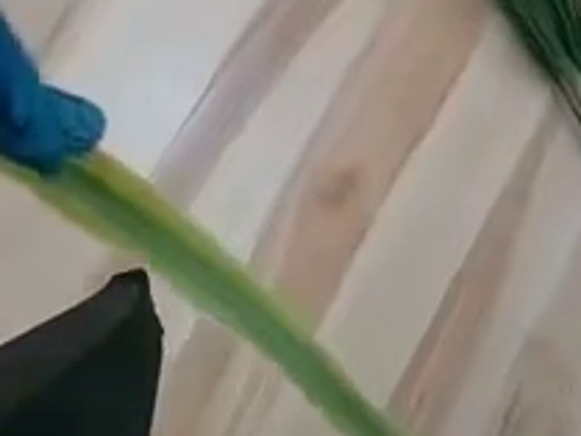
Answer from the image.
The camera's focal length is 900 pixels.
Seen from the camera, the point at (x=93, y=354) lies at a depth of 0.086 m.
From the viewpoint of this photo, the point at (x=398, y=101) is 0.360 m away.
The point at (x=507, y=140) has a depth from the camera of 0.380 m.
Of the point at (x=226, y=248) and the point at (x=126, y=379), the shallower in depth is the point at (x=126, y=379).
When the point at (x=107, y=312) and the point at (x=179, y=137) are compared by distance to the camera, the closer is the point at (x=107, y=312).
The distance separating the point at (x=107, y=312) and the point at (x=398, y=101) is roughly 0.278 m.
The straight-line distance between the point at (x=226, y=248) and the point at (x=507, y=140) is 0.131 m.
